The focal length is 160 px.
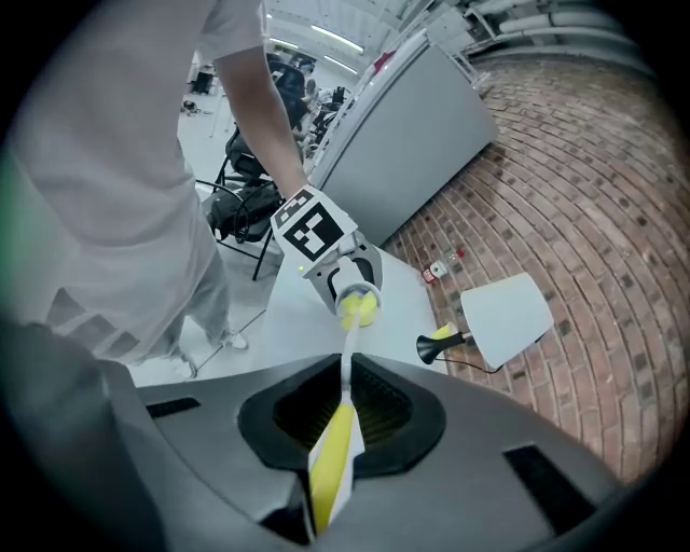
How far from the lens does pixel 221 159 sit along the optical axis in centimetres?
144.6

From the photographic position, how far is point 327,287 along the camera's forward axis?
9.73 inches

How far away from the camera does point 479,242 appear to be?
536mm

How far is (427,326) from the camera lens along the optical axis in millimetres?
551

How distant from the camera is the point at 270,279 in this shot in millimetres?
1123

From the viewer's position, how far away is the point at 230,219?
65.5cm

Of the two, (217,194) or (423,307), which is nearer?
(423,307)

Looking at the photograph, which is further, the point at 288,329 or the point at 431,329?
the point at 431,329

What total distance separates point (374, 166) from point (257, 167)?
0.869 meters

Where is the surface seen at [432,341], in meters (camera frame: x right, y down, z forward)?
(0.262, 0.209, 0.450)

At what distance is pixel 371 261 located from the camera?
0.249 metres

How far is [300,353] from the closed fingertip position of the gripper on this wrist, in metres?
0.214

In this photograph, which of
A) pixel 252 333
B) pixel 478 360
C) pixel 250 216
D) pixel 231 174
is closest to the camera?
pixel 478 360

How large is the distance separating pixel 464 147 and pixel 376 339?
0.878 m

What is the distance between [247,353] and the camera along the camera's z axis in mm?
799

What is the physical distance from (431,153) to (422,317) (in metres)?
0.702

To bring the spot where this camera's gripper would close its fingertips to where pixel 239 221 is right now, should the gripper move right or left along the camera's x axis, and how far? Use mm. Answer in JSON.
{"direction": "left", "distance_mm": 530}

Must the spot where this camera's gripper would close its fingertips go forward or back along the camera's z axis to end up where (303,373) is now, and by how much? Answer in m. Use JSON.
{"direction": "back", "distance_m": 0.032}

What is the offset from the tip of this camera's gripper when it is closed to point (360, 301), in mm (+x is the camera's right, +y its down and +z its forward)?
(26, -12, 134)

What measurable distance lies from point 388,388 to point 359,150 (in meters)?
0.775

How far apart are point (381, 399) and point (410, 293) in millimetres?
573

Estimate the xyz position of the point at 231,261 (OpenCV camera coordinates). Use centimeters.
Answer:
(-83.2, -8.6, 101.7)

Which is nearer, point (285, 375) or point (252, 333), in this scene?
point (285, 375)

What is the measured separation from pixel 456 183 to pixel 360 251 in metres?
0.841

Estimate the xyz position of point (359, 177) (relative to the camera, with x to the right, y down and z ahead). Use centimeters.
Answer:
(5.3, -44.3, 68.6)

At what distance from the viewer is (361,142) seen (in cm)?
56.5

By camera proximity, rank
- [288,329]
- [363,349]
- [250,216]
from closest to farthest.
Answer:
[288,329]
[363,349]
[250,216]
